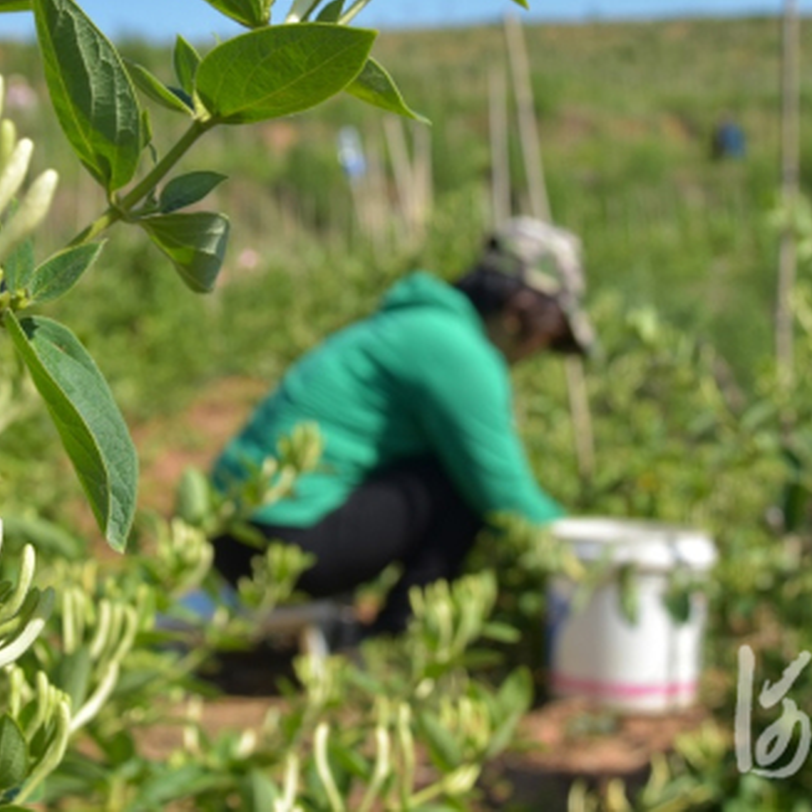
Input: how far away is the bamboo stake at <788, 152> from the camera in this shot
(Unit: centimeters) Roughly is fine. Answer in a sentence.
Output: Measured from the camera, the bamboo stake at <788, 152> is 462 cm away.
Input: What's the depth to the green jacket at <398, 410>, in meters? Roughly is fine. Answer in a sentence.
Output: The depth of the green jacket at <398, 410> is 4.06 m.
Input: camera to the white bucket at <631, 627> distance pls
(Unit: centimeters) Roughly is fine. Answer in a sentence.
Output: The distance between the lens and the white bucket at <631, 627> is 376 cm.
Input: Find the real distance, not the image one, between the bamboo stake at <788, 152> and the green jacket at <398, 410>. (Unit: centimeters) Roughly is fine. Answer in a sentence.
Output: The 3D distance between the bamboo stake at <788, 152> and the green jacket at <398, 410> comes to 112 cm.
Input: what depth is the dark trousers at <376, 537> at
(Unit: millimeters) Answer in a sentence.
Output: The range from the camera to the dark trousers at <376, 537> is 3992 mm.
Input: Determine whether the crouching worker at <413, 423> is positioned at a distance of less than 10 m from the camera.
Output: yes
